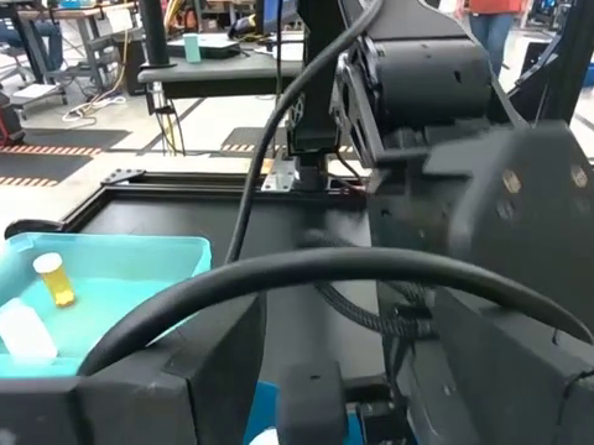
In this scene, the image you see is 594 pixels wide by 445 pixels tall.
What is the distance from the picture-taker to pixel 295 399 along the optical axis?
223 millimetres

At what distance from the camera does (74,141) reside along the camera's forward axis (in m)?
3.203

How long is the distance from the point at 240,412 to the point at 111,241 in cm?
46.9

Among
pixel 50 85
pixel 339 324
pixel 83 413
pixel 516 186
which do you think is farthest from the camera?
pixel 50 85

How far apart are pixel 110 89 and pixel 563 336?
4.711 m

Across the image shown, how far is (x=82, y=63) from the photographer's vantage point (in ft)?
13.562

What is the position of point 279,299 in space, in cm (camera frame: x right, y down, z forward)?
(-2.1, 9.3, 48.5)

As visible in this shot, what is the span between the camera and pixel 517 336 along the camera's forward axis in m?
0.069

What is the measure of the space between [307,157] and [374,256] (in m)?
0.600

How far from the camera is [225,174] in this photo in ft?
2.449

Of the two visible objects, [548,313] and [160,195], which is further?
[160,195]

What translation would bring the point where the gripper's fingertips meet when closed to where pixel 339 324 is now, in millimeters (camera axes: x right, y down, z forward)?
(33, 95, 339)

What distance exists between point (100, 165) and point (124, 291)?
2622 millimetres

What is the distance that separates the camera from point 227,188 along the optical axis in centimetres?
70.8

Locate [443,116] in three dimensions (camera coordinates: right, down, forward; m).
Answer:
(0.071, -0.051, 0.190)

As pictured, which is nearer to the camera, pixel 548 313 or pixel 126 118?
pixel 548 313

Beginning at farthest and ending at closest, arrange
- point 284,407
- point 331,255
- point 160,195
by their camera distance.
1. point 160,195
2. point 284,407
3. point 331,255

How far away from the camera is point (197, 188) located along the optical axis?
0.712 m

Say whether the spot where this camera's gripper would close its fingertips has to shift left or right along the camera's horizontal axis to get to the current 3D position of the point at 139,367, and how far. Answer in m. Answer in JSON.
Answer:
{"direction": "left", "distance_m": 0.039}

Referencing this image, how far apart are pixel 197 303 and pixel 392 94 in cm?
15.0

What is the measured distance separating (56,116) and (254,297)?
168.55 inches

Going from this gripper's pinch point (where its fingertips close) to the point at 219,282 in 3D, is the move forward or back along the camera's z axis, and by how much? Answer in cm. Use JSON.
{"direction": "back", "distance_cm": 3.7}

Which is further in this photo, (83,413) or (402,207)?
(402,207)

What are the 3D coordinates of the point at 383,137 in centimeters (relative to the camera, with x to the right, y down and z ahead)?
(4.2, -4.1, 19.3)

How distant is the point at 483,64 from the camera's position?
190 millimetres

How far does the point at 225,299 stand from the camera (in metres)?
0.073

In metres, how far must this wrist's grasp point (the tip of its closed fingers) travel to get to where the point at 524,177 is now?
0.069
